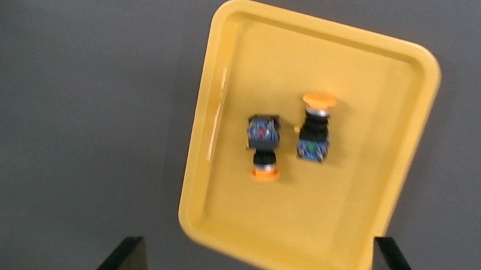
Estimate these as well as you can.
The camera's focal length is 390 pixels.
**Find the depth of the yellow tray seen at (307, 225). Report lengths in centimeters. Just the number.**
51.8

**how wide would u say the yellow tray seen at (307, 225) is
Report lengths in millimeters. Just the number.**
264

